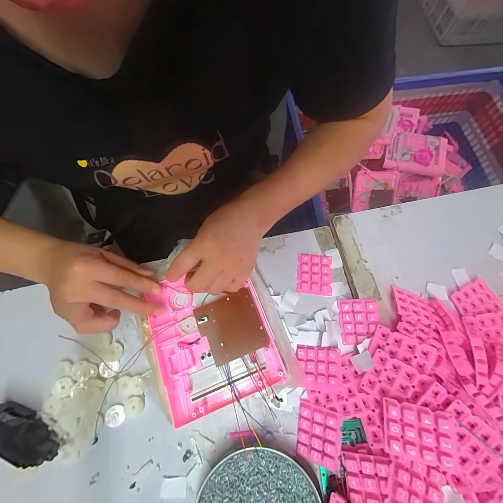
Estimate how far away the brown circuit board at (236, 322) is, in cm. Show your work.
Endpoints: (219, 298), (243, 356)
Actual size ≈ 7.6 cm
Apparent size = √((243 - 219)² + (356 - 298)²) = 63 px
Focal length ≈ 230 px
Distance from the camera = focal length × actual size / apparent size = 230 × 7.6 / 63 = 27.7 cm
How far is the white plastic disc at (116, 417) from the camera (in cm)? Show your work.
Endpoints: (115, 404), (115, 427)
Actual size ≈ 2.8 cm
Apparent size = 427 - 404 = 23 px
Distance from the camera = focal length × actual size / apparent size = 230 × 2.8 / 23 = 28.0 cm
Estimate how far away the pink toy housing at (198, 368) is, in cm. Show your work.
Endpoints: (162, 280), (213, 412)
Actual size ≈ 17.2 cm
Apparent size = √((213 - 162)² + (412 - 280)²) = 142 px
Distance from the camera = focal length × actual size / apparent size = 230 × 17.2 / 142 = 27.9 cm
